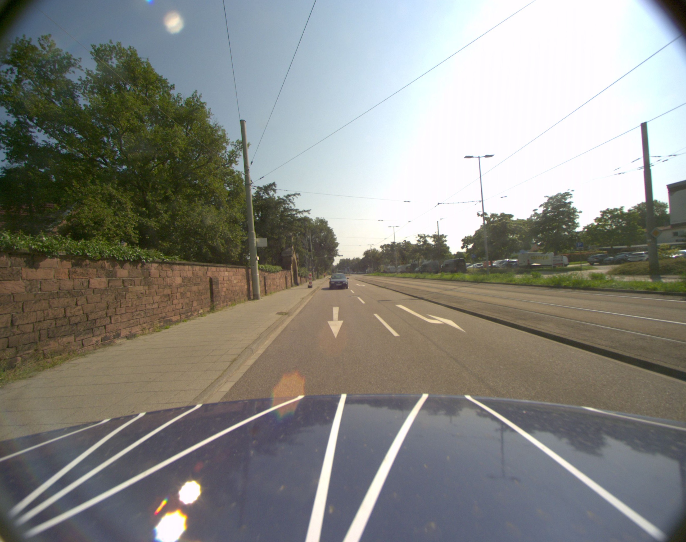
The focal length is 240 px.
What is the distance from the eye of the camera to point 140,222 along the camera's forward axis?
15813 mm

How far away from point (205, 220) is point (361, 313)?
15.2 m

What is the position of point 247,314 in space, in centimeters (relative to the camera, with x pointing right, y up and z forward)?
(-384, -162, 957)

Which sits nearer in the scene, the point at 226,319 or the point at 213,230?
the point at 226,319

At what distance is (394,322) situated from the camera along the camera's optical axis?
7.73 m

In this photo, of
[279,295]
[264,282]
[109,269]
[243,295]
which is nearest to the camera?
[109,269]

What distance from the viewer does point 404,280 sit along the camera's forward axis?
1260 inches

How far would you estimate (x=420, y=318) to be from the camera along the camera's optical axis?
824cm

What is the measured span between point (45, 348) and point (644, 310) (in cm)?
1400

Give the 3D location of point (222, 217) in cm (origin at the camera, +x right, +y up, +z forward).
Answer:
(-981, 452, 1946)

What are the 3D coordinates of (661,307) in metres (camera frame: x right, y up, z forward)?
(9.42, -0.99, 7.15)

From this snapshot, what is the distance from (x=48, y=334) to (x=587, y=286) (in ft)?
57.4

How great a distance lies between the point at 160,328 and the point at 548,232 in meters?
40.7

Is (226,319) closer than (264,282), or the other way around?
(226,319)

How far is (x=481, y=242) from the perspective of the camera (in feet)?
113

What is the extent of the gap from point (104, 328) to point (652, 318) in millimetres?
12989

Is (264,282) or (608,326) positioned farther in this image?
(264,282)

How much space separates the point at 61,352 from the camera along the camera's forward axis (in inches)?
172

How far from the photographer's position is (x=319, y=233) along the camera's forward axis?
65.3m

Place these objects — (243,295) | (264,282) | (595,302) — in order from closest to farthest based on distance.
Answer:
(595,302)
(243,295)
(264,282)

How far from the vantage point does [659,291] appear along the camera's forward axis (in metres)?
8.59

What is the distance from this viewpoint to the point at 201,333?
6.74m

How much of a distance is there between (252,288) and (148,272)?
7.52m
